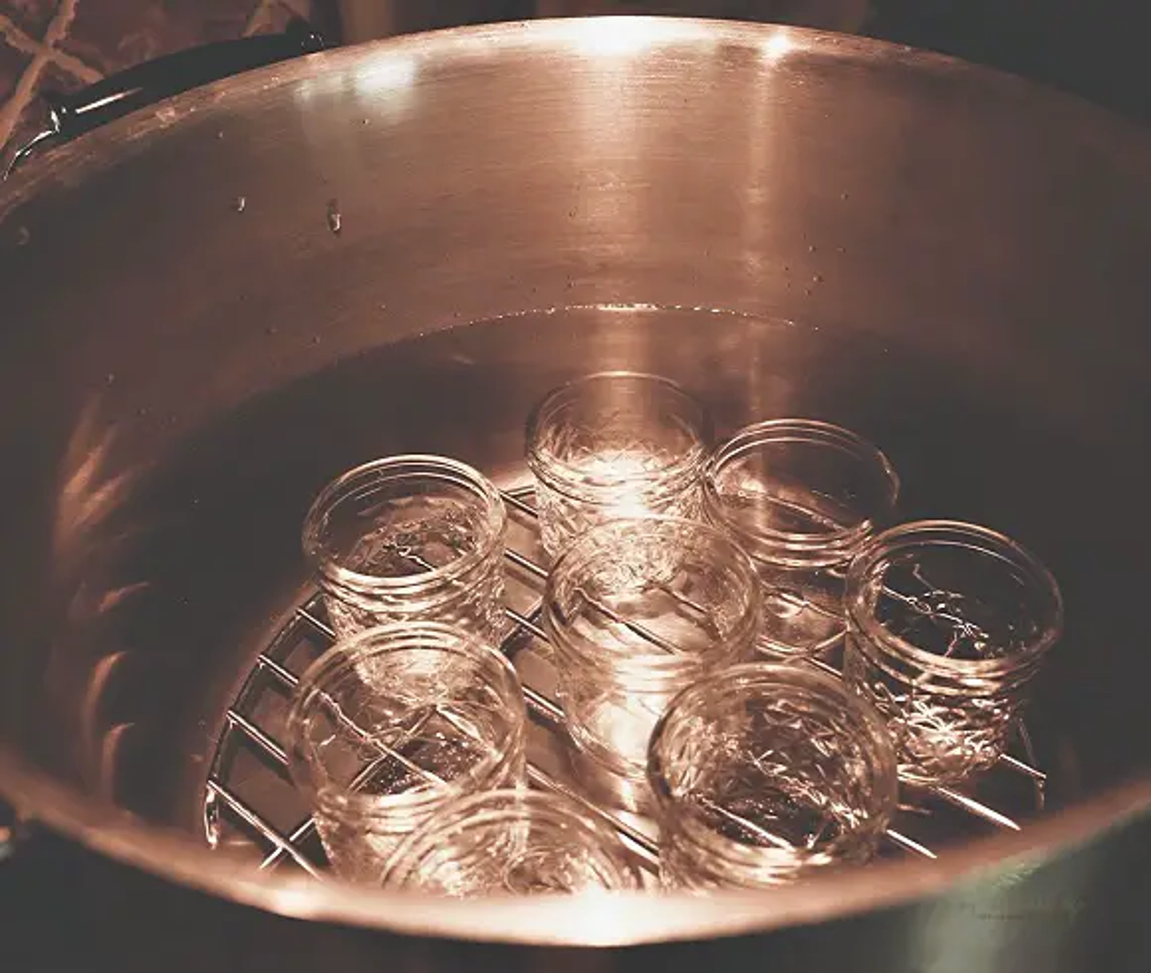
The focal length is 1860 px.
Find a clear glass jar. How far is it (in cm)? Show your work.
Pixel: (643, 630)
Endpoints: (582, 753), (695, 523)
Size in pixels = sqrt((695 - 582)**2 + (753 - 523)**2) = 256 px
True size ~ 7.7 cm
Distance = focal length * true size / size in pixels = 1860 * 7.7 / 256 = 55.9 cm
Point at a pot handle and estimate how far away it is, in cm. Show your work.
Pixel: (163, 82)
Endpoints: (4, 173), (314, 30)
Size in pixels = sqrt((314 - 4)**2 + (173 - 30)**2) = 341 px
True size ~ 10.9 cm
Distance = focal length * true size / size in pixels = 1860 * 10.9 / 341 = 59.5 cm
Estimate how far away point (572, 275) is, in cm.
63.0
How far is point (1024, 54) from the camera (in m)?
0.732
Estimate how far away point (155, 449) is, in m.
0.566
